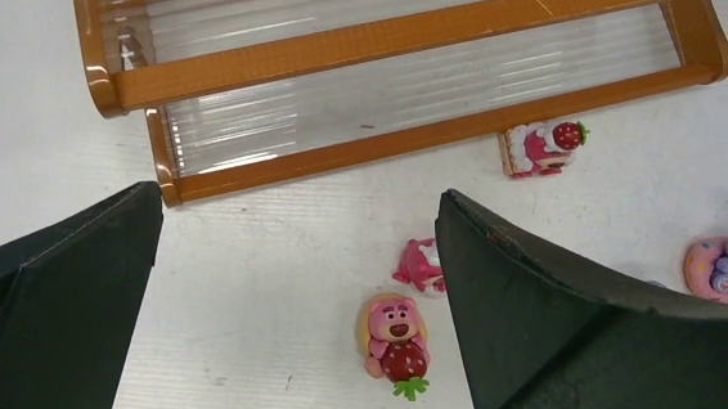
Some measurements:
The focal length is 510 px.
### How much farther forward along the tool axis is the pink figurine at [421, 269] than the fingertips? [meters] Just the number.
0.076

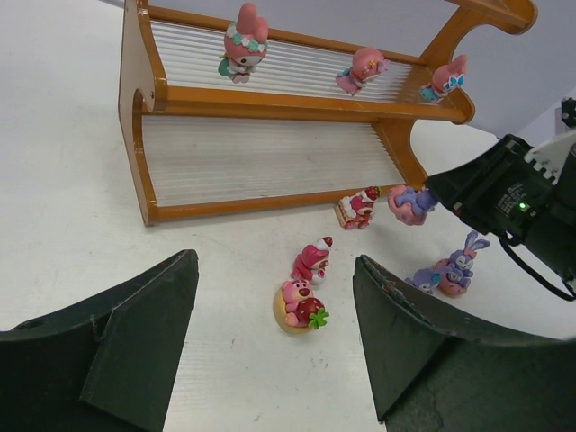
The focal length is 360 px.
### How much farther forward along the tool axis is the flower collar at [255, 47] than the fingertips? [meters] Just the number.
0.256

